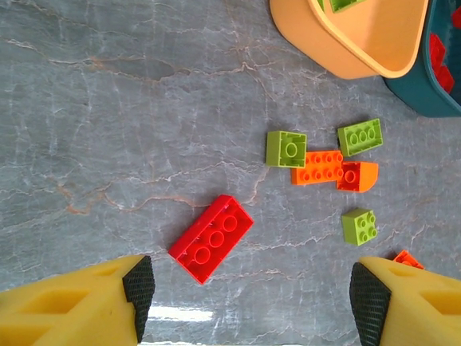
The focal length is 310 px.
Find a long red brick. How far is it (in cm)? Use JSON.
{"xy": [210, 238], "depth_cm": 24.4}
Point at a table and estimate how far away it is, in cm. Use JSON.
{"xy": [93, 123], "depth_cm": 21.6}
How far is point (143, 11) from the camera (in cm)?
23.5
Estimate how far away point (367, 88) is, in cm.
37.9
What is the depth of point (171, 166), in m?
0.246
